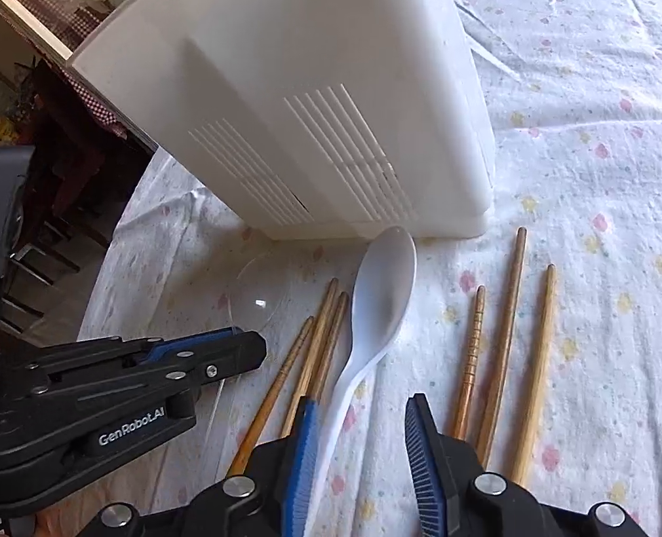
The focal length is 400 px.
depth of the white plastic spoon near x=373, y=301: 186 millimetres
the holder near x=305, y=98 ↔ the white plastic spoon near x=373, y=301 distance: 98 millimetres
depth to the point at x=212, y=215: 289 millimetres
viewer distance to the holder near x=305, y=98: 126 millimetres
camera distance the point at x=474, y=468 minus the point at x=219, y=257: -182 millimetres
